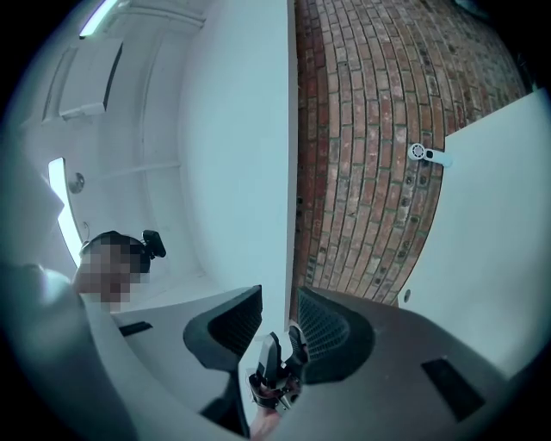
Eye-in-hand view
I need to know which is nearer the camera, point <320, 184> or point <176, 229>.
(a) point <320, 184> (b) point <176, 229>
(a)
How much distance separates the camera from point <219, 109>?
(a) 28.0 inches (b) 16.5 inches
(a)
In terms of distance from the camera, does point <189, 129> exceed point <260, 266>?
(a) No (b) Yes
(b)
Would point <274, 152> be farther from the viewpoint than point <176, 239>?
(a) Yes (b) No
(b)
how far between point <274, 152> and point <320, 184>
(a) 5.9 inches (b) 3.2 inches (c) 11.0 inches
(c)
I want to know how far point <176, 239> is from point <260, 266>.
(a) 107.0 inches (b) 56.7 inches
(b)
